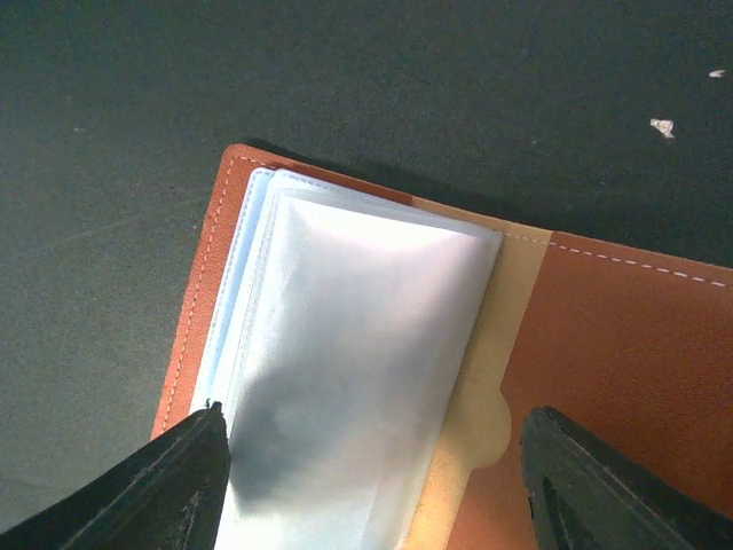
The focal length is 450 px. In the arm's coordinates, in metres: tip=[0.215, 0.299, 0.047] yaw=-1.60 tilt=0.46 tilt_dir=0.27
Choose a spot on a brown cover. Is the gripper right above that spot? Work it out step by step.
Brown cover: at (607, 332)
Where the gripper would land: (382, 412)
Gap right in the picture ≈ 0.048 m
Gap up in the picture ≈ 0.020 m
Picture right, in the arm's axes = (cos(yaw), sin(yaw)) = (cos(-1.60), sin(-1.60)) = (-0.029, -1.000)
Picture up, in the arm's axes = (-sin(yaw), cos(yaw)) = (1.000, -0.029)
Move = gap right × picture right + gap up × picture up = 0.048 × (-0.029, -1.000) + 0.020 × (1.000, -0.029) = (0.019, -0.049) m
New position = tip + move = (0.215, 0.299) + (0.019, -0.049) = (0.234, 0.250) m
Distance to move = √(0.019² + (-0.049)²) = 0.053 m
Lined up (within 0.02 m)? 0.053 ≥ 0.02, so no
